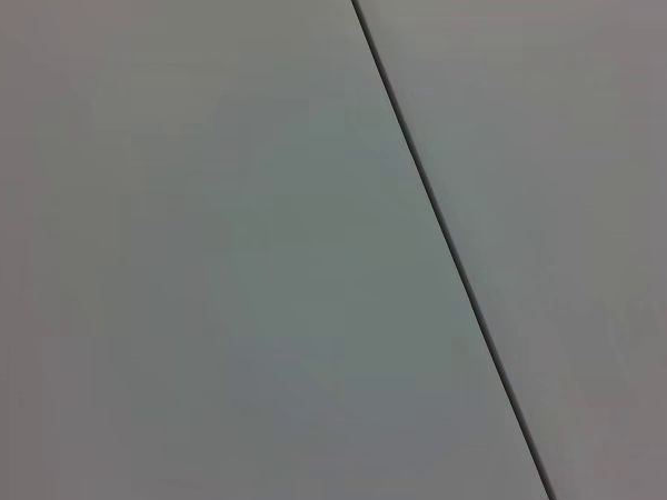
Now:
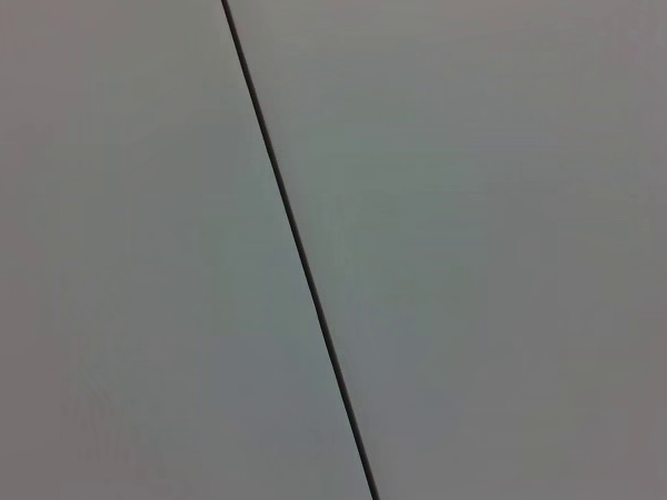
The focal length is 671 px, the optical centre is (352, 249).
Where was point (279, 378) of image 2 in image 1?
[441, 374]
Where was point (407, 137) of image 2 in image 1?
[549, 125]
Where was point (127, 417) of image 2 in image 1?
[298, 416]
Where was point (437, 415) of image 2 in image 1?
[606, 406]
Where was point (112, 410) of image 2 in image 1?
[284, 410]
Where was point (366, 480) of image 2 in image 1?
[538, 475]
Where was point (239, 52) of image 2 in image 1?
[374, 55]
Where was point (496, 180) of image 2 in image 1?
[646, 162]
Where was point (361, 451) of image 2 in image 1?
[530, 446]
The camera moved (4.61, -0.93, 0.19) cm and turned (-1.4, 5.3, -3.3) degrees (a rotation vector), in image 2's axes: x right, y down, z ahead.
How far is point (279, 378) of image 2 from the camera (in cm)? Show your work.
In image 1: (441, 374)
Lens distortion: small
Without the rotation = (441, 374) rotated by (1.4, -5.3, 3.3) degrees = (371, 359)
Parallax in x = 371 − 279 = 92 px
Pixels from centre = 371 − 352 = 19 px
Depth = (focal length × move right − pixels from centre × move ahead) ÷ parallax = (671 × 4.61 − 19 × 0.19) ÷ 92 = (3093.31 − 3.61) ÷ 92 = 3089.7 ÷ 92 = 33.6 cm
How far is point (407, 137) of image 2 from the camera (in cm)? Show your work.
In image 1: (549, 125)
Lens distortion: small
Without the rotation = (549, 125) rotated by (1.4, -5.3, 3.3) degrees = (491, 121)
Parallax in x = 491 − 407 = 84 px
Pixels from centre = 491 − 352 = 139 px
Depth = (focal length × move right − pixels from centre × move ahead) ÷ parallax = (671 × 4.61 − 139 × 0.19) ÷ 84 = (3093.31 − 26.41) ÷ 84 = 3066.9 ÷ 84 = 36.5 cm
